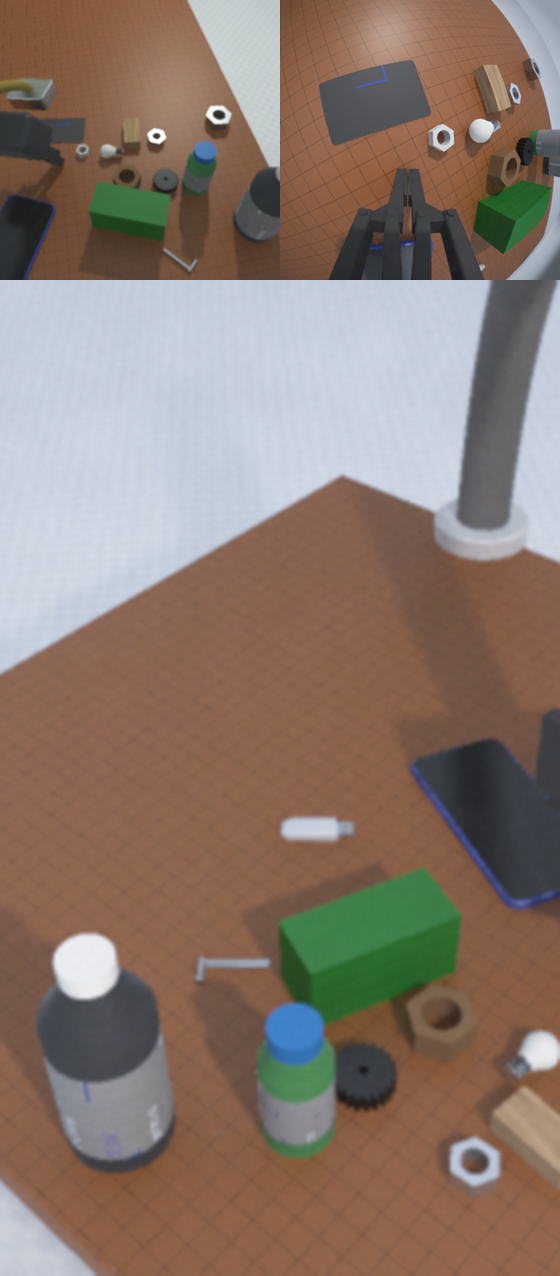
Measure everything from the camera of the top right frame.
Compute the depth of the card @ (372,100) in camera coordinates.
Options: 157 mm | 66 mm | 102 mm | 242 mm
=> 102 mm
closer to camera: the nut @ (447,138) or the gear @ (525,150)?
Options: the gear | the nut
=> the nut
depth check: point (496,181) beyond point (525,167)?
Options: No | Yes
=> No
what depth is the block @ (492,88) at
Options: 33 mm | 64 mm | 123 mm
=> 123 mm
need distance the bulb @ (483,129) to the block @ (492,88)
Options: 29 mm | 49 mm
=> 49 mm
Using depth, how far is the card @ (372,100) from point (496,181)?
Options: 39 mm | 152 mm | 77 mm
=> 152 mm
What distance separates the bulb @ (483,129) from the camera?
Options: 249 mm | 23 mm | 113 mm | 52 mm
=> 113 mm
Which one is more in the foreground, point (364,128) or point (455,71)?
Options: point (364,128) | point (455,71)
=> point (364,128)
